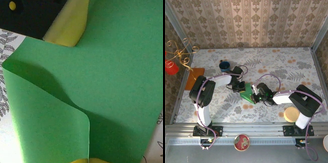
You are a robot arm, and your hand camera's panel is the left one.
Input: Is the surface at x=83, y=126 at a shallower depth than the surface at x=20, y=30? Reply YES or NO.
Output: NO.
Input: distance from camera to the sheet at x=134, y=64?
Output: 100 mm.
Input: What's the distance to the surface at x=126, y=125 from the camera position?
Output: 93 mm.
